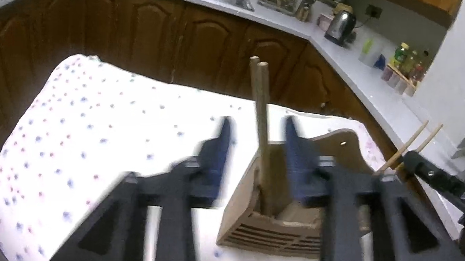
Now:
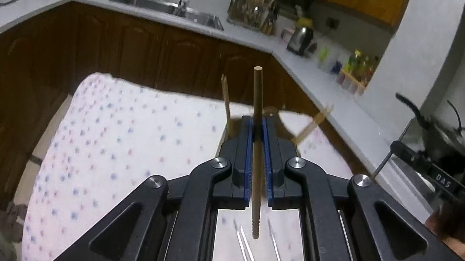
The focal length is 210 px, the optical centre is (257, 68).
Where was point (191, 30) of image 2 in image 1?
[215, 9]
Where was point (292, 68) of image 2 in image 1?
[333, 57]
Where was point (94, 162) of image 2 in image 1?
[43, 184]
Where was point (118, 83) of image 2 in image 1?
[102, 67]
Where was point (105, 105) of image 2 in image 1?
[77, 97]
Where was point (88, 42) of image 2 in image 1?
[98, 22]
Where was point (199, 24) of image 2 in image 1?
[225, 3]
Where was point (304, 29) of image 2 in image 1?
[345, 15]
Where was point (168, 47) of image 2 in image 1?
[187, 28]
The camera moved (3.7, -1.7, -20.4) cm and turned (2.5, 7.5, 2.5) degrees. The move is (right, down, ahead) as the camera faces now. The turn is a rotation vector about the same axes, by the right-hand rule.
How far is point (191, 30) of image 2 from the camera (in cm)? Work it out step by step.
Same point in image 1: (215, 9)
Lens distortion: small
Corrected for the turn = (215, 9) rotated by (-2.5, -7.5, -2.5) degrees = (184, 19)
Parallax in y = 19 - 30 = -11 px
Pixels from centre = 19 - 68 = -49 px
Depth = (focal length · move down - pixels from centre · move ahead) / parallax = (210 · (-1.7) - (-49) · (-20.4)) / (-11) = (-357 - 999.6) / (-11) = -1356.6 / (-11) = 123.3 cm
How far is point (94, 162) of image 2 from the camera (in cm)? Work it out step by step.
Same point in image 1: (43, 184)
Lens distortion: too large to triangulate
Depth by eye ≈ 28.0 cm
